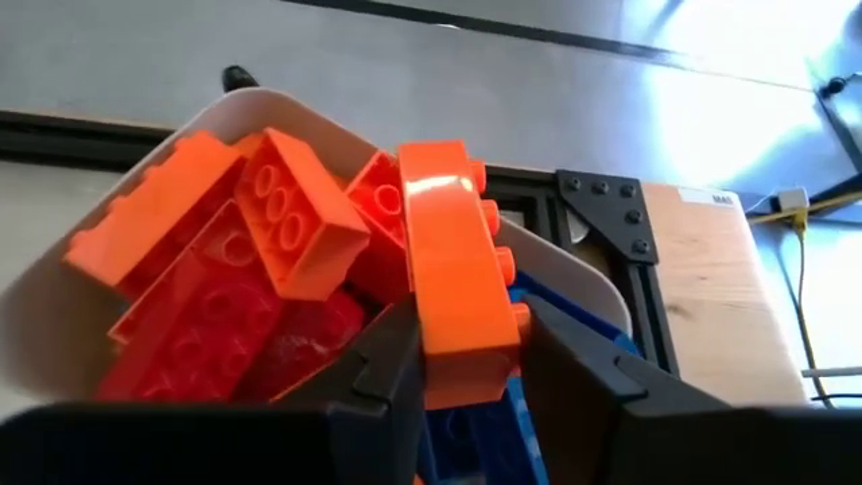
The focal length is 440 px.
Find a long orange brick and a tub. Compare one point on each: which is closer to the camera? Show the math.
Long orange brick: at (458, 275), depth ≈ 10.3 cm
Tub: at (81, 282), depth ≈ 15.5 cm
Comparison: 10.3 < 15.5
Closer to the camera: long orange brick
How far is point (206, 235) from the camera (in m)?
0.155
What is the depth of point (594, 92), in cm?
164.8
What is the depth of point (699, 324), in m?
0.277
